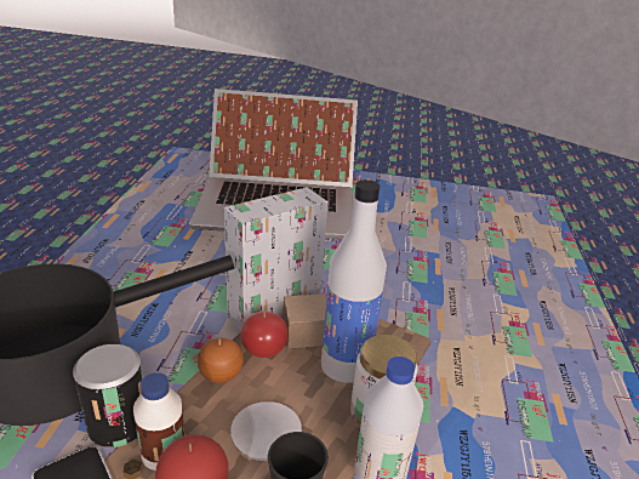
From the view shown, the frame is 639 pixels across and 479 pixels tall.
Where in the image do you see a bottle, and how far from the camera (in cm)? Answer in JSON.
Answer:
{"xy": [157, 417], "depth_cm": 62.0}

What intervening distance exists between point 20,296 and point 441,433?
63.1 centimetres

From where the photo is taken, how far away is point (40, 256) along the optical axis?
216.1cm

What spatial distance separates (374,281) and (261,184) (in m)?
0.656

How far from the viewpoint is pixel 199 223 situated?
1.141 metres

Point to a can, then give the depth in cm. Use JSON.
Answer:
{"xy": [109, 393], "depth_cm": 63.6}

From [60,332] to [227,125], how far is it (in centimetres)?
65.6

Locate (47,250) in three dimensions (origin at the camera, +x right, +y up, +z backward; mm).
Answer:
(-1059, -43, -2199)

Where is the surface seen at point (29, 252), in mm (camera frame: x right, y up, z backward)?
(-1118, -52, -2177)

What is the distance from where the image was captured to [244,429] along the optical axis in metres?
0.716

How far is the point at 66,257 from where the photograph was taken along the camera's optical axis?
1.029m

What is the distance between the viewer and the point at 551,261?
1128mm

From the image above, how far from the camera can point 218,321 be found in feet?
2.959

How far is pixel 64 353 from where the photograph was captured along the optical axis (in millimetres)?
676

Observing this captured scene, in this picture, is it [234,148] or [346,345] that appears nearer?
[346,345]

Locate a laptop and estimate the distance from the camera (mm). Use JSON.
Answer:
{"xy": [279, 154], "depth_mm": 1332}

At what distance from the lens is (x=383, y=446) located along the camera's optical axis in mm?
609

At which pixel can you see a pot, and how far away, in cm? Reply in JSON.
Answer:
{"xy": [38, 326], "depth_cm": 85.4}

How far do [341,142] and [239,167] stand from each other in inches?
9.88
